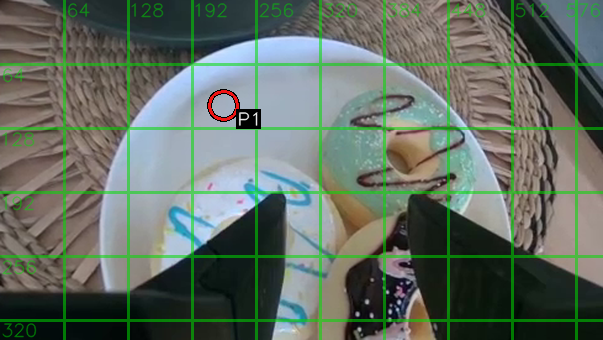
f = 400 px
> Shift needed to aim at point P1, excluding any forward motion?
5.6 cm to the left, then 0.5 cm up
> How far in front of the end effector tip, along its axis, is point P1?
11.2 cm
